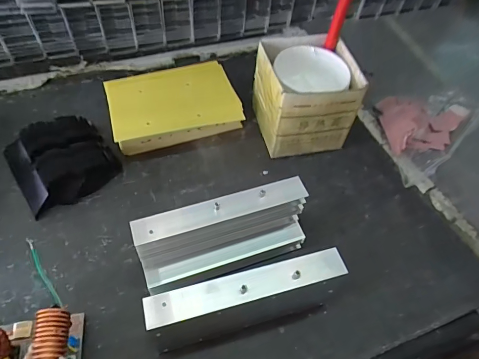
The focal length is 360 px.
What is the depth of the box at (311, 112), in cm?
49.2
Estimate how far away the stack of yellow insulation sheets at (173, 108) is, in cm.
50.1
